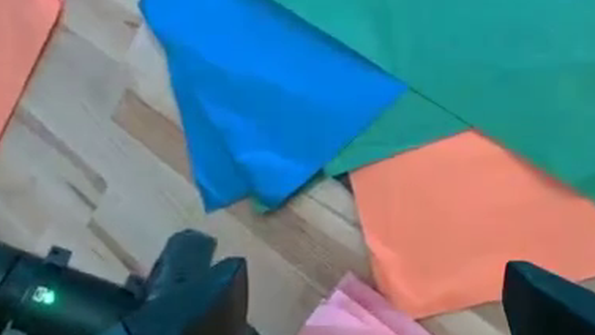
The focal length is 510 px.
1. 21 cm — is the spot at (27, 87) closer than that to the camera? (yes/no)
no
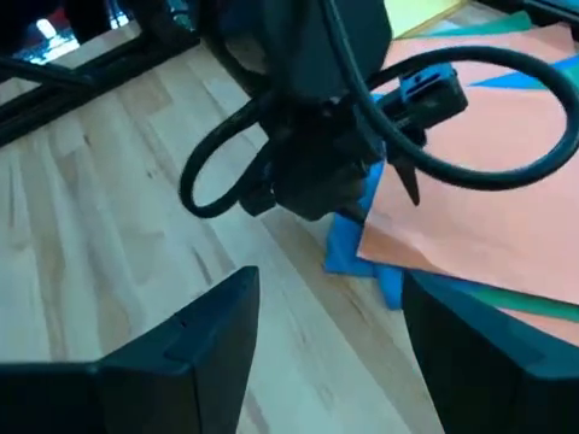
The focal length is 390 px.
2. 93 cm — is the spot at (530, 100) closer than that to the camera? (yes/no)
yes
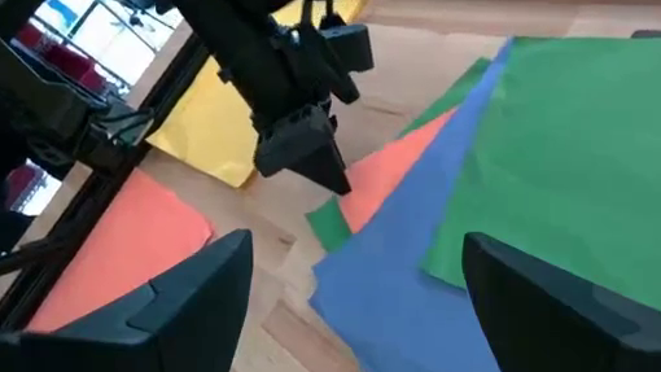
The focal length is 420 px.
3. 580 cm — is the spot at (101, 27) closer than that to the camera? (yes/no)
yes
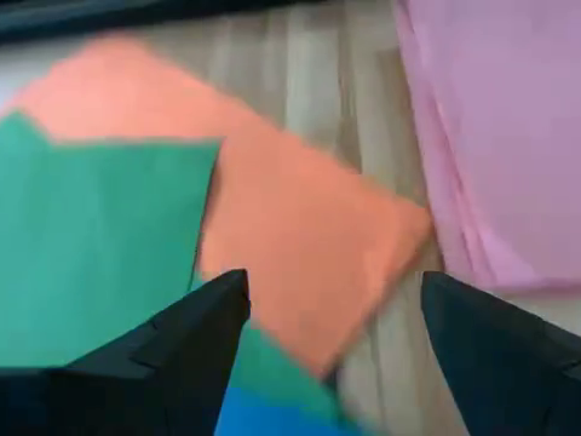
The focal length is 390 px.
4. 9 cm — is the spot at (18, 383) closer than that to the camera? (yes/no)
yes
